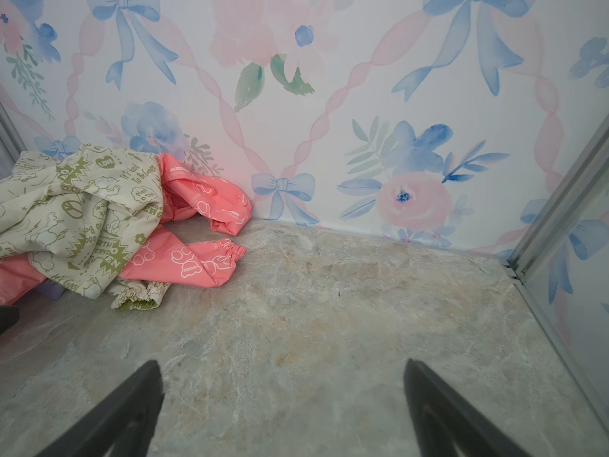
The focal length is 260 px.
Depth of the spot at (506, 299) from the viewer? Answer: Around 46.1 cm.
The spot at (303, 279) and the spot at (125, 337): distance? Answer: Looks like 27.9 cm.
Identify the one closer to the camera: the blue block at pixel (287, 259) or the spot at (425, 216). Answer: No blue block in view, so I can't say.
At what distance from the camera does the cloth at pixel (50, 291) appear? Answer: Looks like 36.9 cm.
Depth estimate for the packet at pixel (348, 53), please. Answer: I can't find the packet in this picture.
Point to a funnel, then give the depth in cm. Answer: I can't spot any funnel.
